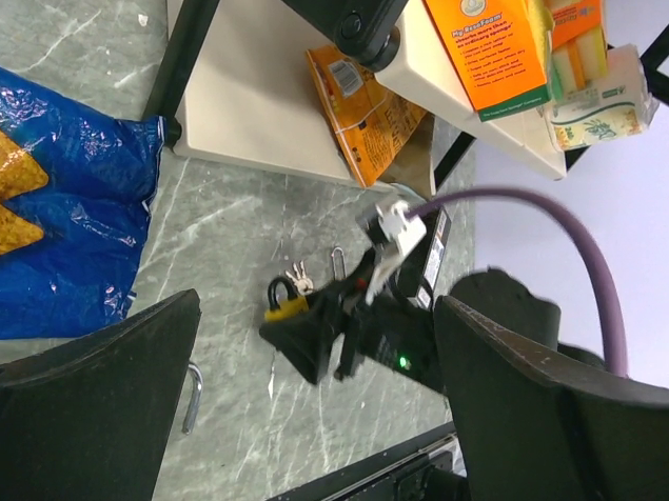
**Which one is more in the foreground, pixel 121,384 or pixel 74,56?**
pixel 121,384

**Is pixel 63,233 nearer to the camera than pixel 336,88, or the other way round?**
pixel 63,233

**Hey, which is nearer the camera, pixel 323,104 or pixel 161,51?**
pixel 161,51

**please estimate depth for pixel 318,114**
47.6 centimeters

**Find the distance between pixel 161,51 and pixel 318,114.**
18.0 centimeters

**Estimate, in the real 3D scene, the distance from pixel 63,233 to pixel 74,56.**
13.7 centimeters

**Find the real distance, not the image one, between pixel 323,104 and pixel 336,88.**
2.3 centimeters

